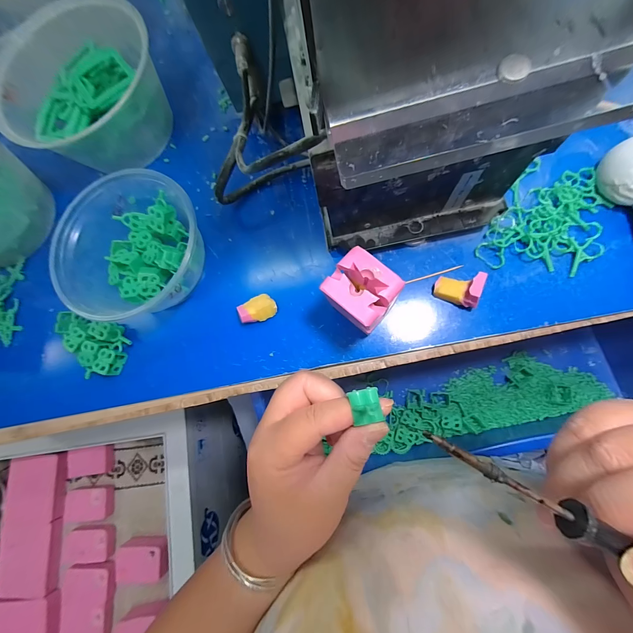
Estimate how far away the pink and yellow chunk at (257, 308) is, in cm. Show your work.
Endpoints: (239, 317), (276, 303)
Actual size ≈ 3.7 cm
Size in the image = √((276 - 239)² + (317 - 303)²) = 40 px
Focal length ≈ 280 px
Depth = focal length · actual size / size in the image = 280 · 3.7 / 40 = 25.9 cm
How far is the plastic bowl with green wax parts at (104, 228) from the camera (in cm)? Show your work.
Endpoints: (49, 245), (204, 245)
Actual size ≈ 14.8 cm
Size in the image = 204 - 49 = 155 px
Depth = focal length · actual size / size in the image = 280 · 14.8 / 155 = 26.7 cm
